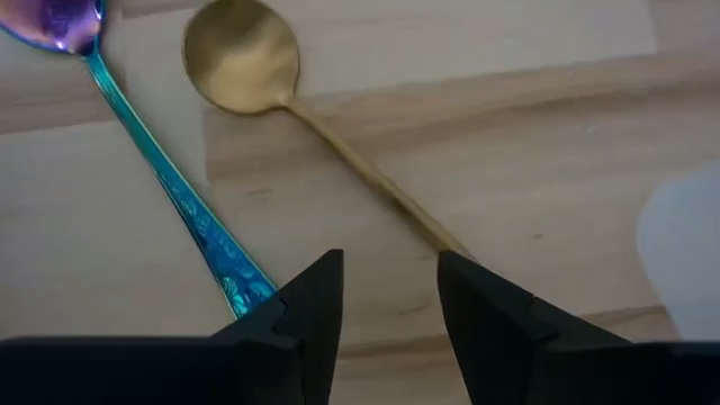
[request] Say whether I should move up or down, in my camera's view, to point at the gold spoon at pixel [241, 54].
[reply] Up
[request] What is the distance that the fingertips are from the iridescent spoon at pixel [56, 24]? Spell it out.
[reply] Fifteen centimetres
[request] Relative to my gripper, is the gold spoon at pixel [241, 54] on the left or the right?
[reply] Left
[request] What's the approach distance from the fingertips to the gold spoon at pixel [241, 54]? Spell it out.
[reply] Five centimetres
